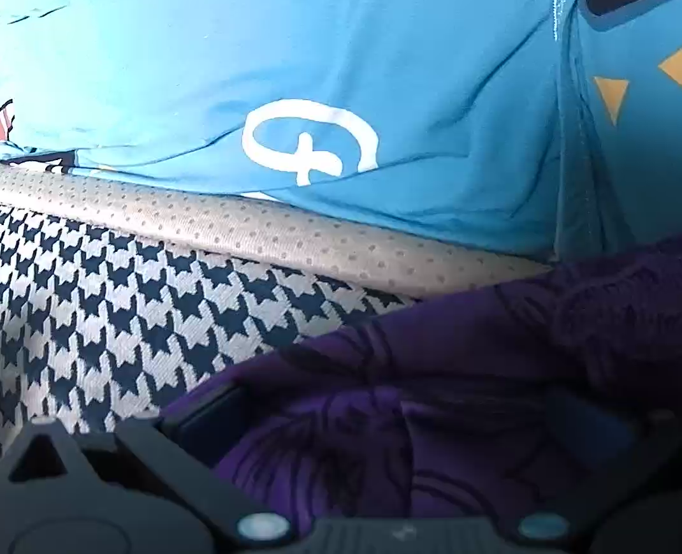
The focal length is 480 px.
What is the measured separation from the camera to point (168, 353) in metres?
0.185

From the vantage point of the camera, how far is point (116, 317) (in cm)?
20.2

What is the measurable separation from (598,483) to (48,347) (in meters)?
0.222

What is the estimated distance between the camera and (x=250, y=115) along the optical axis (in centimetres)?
22.4

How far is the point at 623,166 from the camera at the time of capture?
15.8cm

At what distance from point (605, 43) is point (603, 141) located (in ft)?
0.130

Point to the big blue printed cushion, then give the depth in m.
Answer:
(366, 46), 0.187 m

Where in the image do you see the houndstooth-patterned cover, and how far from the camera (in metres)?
(73, 320), 0.203 metres

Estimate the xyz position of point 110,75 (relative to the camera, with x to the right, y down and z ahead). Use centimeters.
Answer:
(-15.0, -12.5, 25.7)

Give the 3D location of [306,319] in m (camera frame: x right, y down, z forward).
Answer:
(-0.014, 0.017, 0.192)

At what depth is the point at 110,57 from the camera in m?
0.251

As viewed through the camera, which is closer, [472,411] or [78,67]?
[472,411]

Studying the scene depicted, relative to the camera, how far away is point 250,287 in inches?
8.25

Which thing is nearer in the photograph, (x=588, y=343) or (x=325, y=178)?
(x=588, y=343)

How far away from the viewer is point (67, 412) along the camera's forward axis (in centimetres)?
16.7

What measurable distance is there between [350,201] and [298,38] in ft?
0.267

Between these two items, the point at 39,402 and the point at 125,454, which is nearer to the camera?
the point at 125,454

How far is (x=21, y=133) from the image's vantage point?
32.8cm

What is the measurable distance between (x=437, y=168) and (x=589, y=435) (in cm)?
13.0
